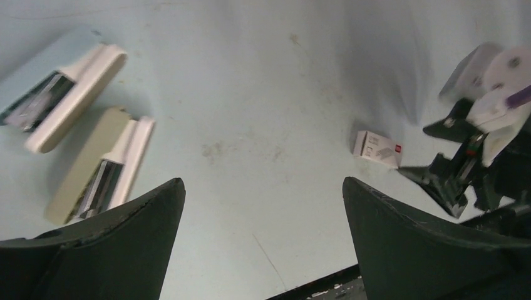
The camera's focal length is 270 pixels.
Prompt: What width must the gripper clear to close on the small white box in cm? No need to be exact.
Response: 3 centimeters.

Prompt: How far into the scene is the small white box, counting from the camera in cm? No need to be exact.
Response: 30 centimeters.

